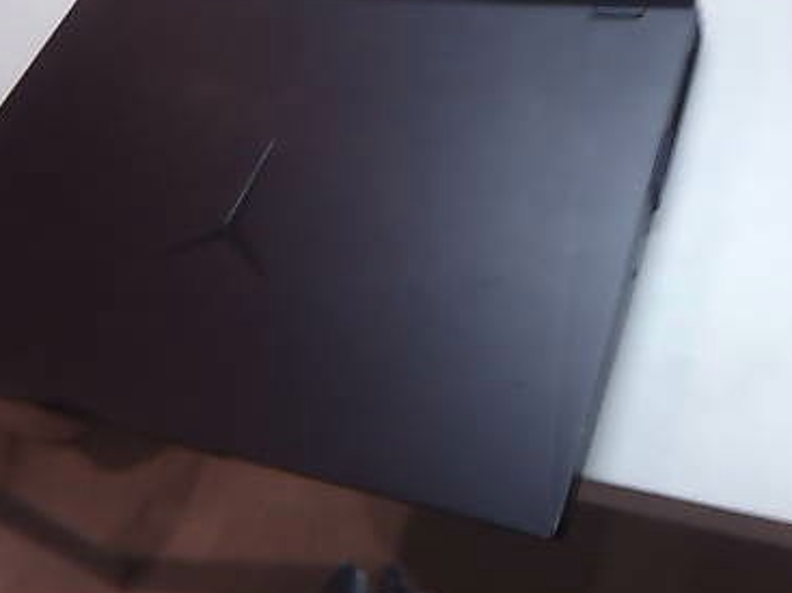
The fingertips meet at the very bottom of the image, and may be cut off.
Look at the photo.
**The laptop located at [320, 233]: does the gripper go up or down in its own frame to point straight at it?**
Down.

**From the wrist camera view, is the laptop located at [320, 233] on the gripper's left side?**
Yes.

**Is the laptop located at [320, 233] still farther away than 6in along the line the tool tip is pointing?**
Yes.

